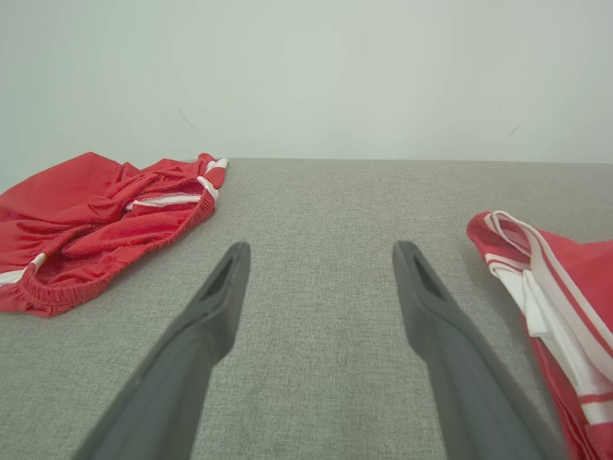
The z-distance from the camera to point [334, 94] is 23.3 in.
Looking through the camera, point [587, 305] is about 6.9 in away.
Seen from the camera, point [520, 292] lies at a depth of 8.2 in.
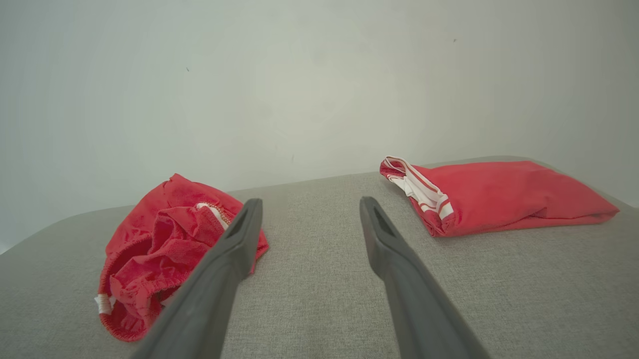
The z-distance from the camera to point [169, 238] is 8.9 in.
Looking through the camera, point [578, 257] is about 8.4 in away.
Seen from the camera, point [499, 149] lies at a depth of 22.5 in.
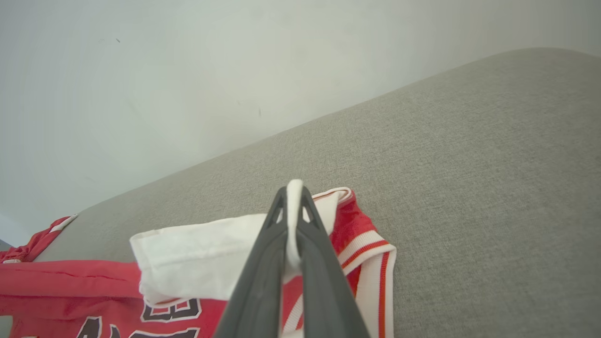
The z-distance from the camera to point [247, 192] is 10.5 in.
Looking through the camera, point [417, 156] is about 8.1 in away.
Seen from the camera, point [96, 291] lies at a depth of 8.0 in.
